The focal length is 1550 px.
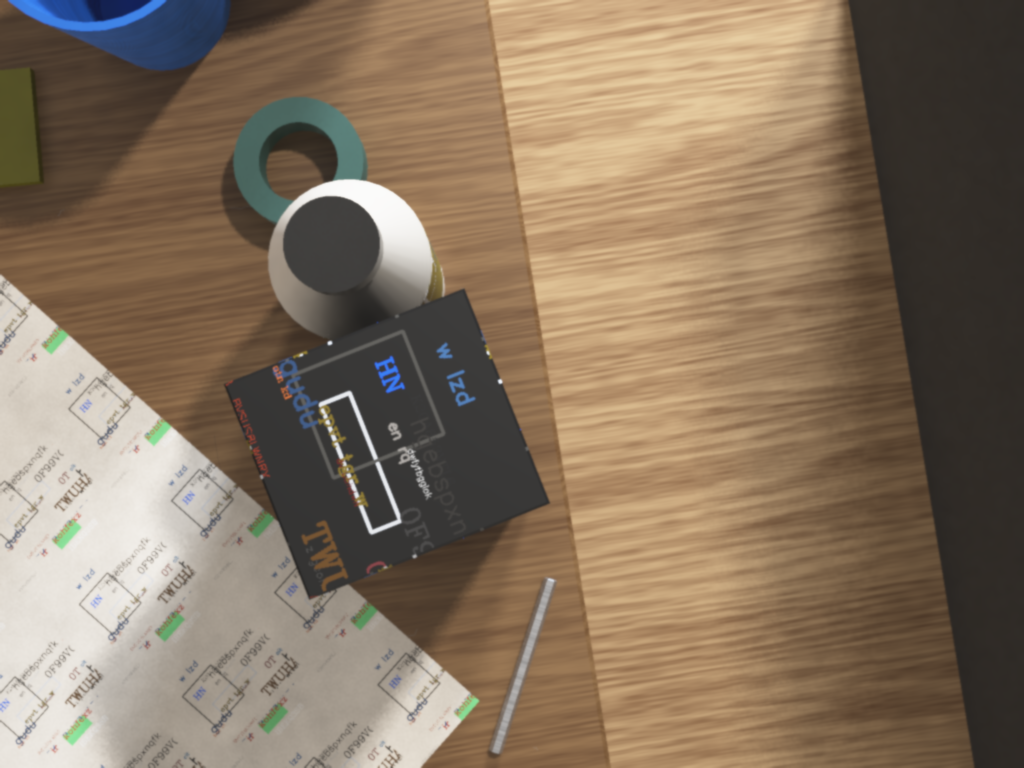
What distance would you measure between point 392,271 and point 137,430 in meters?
0.188

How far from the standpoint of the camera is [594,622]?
56.06 inches

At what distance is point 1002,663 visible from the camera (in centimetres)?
128.0

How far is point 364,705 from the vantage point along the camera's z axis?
638mm

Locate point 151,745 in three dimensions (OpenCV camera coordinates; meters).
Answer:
(-0.149, 0.149, 0.638)

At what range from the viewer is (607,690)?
4.667 ft

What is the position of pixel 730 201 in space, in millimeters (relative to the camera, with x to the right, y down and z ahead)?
(202, -169, 1432)

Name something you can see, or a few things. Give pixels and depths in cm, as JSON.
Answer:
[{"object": "box", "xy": [386, 443], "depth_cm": 44.4}, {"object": "bottle", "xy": [351, 258], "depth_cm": 47.5}]

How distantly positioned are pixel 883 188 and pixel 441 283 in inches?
35.25

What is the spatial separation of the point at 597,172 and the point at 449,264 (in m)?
0.811

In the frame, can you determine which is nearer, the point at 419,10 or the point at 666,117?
the point at 419,10

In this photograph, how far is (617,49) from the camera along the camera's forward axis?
1.435 meters

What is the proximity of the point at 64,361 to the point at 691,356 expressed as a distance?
86.3 cm

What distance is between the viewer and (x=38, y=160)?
25.10 inches

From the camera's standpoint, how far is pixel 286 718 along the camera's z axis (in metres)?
0.638

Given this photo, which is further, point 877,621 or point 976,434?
point 877,621

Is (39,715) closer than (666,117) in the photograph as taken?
Yes

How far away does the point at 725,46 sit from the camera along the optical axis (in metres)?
1.435
